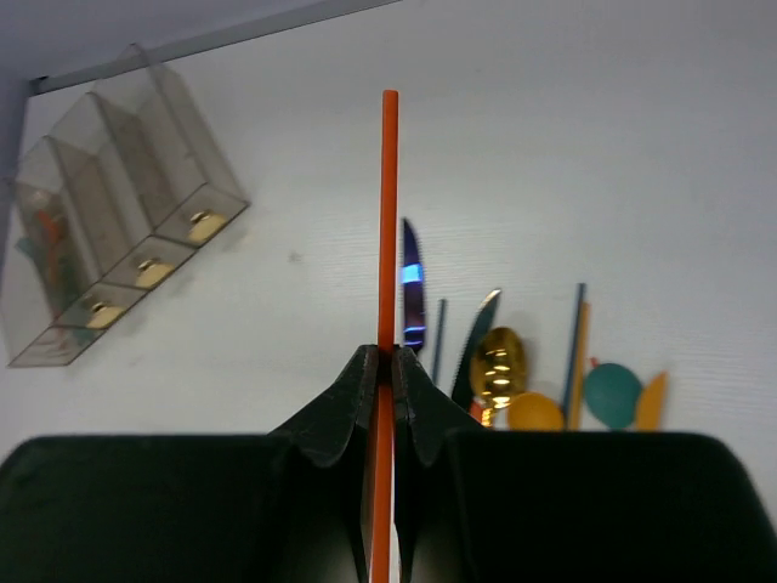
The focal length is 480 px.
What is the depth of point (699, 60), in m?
0.356
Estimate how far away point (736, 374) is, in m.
0.318
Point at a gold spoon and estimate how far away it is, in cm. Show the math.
Position in the image: (498, 369)
Endpoints: (489, 333), (507, 406)
Size in the image = sqrt((507 - 489)**2 + (406 - 333)**2) = 75 px
Physical size ~ 5.7 cm
Distance = focal length * physical size / size in the image = 480 * 5.7 / 75 = 36.5 cm
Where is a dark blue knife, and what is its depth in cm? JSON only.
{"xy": [414, 303], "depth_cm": 41.2}
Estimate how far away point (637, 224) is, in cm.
35.6
